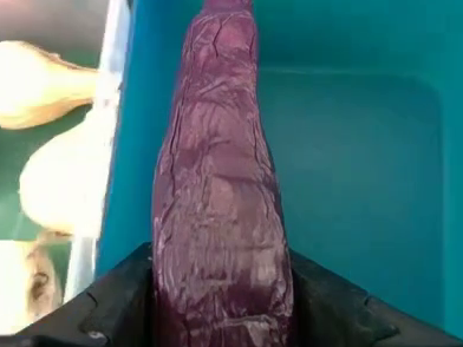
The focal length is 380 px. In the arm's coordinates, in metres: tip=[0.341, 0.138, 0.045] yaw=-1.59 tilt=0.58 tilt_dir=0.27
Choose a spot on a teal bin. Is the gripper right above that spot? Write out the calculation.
Teal bin: at (410, 60)
Where the gripper would land: (219, 259)
Error right in the picture ≈ 0.076 m
Error up in the picture ≈ 0.082 m
Picture right, in the arm's axes = (cos(yaw), sin(yaw)) = (cos(-1.59), sin(-1.59)) = (-0.019, -1.000)
Picture up, in the arm's axes = (-sin(yaw), cos(yaw)) = (1.000, -0.019)
Move = error right × picture right + error up × picture up = 0.076 × (-0.019, -1.000) + 0.082 × (1.000, -0.019) = (0.081, -0.078) m
Target = tip + move = (0.341, 0.138) + (0.081, -0.078) = (0.422, 0.060) m
Distance to move = √(0.081² + (-0.078)²) = 0.112 m
Lined up (within 0.02 m)? 0.112 ≥ 0.02, so no
